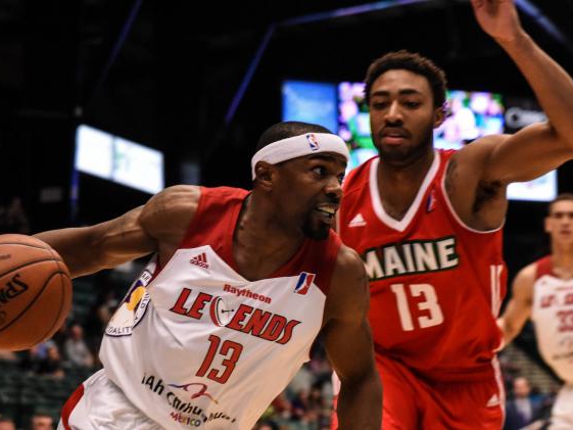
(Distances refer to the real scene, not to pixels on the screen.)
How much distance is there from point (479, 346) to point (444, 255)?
1.61ft

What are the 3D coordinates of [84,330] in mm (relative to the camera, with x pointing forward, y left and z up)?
(14183, 2916, -1664)

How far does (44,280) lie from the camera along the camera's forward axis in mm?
3579

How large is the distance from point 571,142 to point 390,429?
58.2 inches

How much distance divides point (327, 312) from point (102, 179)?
17531mm

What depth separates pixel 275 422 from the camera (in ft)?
36.5

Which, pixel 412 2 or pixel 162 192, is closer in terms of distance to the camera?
pixel 162 192

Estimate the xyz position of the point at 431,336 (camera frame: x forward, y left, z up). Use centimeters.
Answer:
(435, -64, -54)

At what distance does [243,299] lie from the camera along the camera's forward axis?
11.9ft

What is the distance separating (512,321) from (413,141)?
332 centimetres

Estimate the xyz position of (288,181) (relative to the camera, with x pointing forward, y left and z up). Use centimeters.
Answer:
(372, -1, 13)

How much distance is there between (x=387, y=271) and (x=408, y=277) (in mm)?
93

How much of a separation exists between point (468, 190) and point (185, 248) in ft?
4.26

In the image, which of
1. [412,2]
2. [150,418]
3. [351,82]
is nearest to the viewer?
[150,418]

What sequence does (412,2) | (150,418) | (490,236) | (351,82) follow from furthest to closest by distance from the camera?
(351,82), (412,2), (490,236), (150,418)

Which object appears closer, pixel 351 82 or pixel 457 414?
pixel 457 414

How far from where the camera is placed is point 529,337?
22906 mm

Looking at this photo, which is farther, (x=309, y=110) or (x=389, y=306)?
(x=309, y=110)

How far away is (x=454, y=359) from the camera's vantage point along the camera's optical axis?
172 inches

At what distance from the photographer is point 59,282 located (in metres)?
3.63

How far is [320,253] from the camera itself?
3786 millimetres

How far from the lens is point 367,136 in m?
20.1

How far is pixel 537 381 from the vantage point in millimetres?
20817
